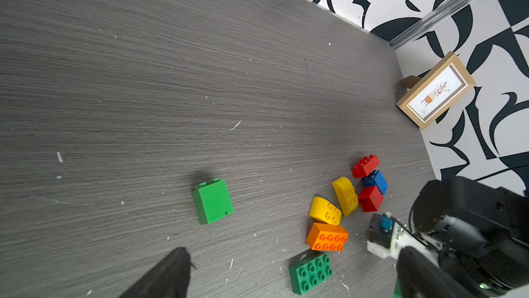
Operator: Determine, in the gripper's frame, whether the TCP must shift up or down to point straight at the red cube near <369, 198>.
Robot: down
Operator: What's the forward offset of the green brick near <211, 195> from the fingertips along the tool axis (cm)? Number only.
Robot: 13.4
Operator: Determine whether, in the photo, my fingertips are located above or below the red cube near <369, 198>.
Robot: below
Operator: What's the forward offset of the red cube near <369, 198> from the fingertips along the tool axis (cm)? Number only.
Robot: 26.4
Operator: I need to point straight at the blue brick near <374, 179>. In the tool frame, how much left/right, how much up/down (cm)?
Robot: right by 17.3 / down by 18.6
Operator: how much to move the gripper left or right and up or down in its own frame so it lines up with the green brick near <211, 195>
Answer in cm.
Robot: left by 9.0 / down by 8.1
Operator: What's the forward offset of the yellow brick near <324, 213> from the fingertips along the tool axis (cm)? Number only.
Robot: 20.3
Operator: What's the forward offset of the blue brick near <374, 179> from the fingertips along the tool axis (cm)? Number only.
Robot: 30.1
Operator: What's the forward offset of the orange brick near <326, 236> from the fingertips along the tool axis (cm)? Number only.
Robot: 17.5
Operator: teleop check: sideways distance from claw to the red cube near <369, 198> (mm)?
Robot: right by 154
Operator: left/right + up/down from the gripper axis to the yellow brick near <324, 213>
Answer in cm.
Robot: right by 5.6 / down by 17.6
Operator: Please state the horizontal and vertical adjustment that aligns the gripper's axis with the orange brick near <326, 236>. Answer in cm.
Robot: right by 5.7 / down by 19.3
